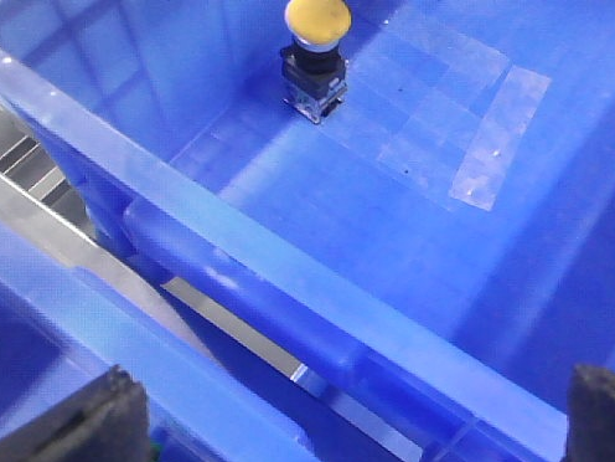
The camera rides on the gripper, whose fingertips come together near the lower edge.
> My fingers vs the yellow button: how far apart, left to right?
Just about 0.5 inches to the left.
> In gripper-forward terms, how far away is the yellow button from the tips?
Around 11.0 inches to go.
